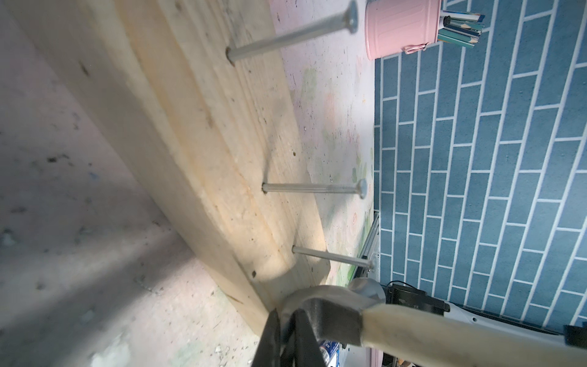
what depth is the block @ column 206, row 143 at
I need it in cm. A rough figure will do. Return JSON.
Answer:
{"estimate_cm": 7}
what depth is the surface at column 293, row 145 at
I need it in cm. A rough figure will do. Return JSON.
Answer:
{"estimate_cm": 12}
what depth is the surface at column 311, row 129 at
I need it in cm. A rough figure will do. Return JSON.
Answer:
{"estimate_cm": 23}
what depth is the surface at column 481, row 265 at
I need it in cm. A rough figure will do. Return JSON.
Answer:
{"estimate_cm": 58}
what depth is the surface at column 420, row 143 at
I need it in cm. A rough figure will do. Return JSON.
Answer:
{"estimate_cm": 56}
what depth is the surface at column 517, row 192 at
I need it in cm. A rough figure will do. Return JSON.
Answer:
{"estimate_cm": 49}
